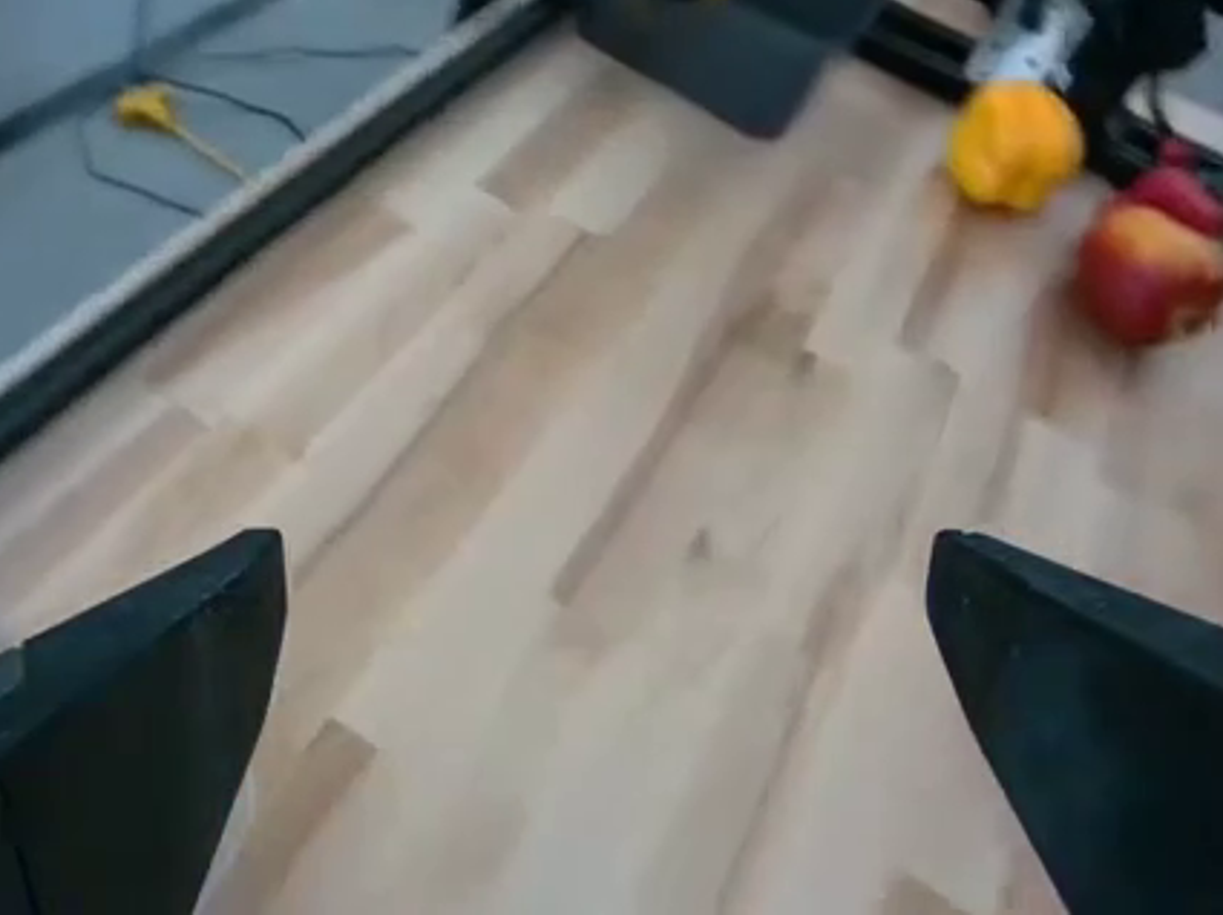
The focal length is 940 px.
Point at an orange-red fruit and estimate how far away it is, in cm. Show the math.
Location: (1149, 283)
Edges: (1117, 340), (1179, 223)
Size in pixels = sqrt((1179 - 1117)**2 + (340 - 223)**2) = 132 px
True size ~ 7.6 cm
Depth = focal length * true size / size in pixels = 940 * 7.6 / 132 = 54.1 cm
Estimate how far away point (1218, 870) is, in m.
0.068
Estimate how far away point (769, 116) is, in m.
0.648
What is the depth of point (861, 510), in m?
0.478
